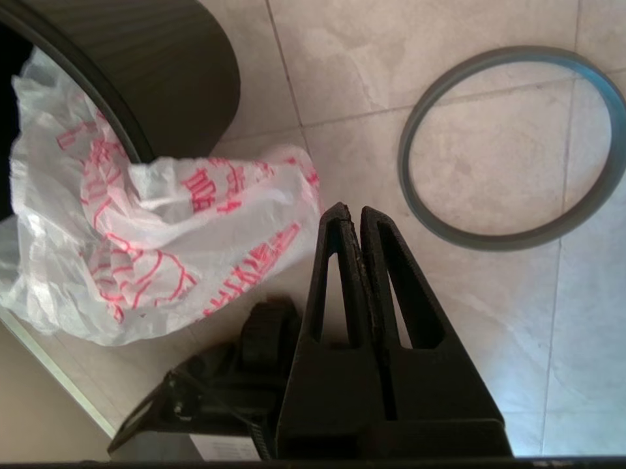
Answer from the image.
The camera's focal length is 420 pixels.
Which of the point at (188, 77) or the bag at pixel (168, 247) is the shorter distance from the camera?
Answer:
bag at pixel (168, 247)
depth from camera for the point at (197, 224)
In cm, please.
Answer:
30.0
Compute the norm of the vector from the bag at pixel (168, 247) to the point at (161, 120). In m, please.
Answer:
0.089
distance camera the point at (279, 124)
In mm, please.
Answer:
518
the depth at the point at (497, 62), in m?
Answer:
0.428
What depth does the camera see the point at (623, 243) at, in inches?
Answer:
20.9
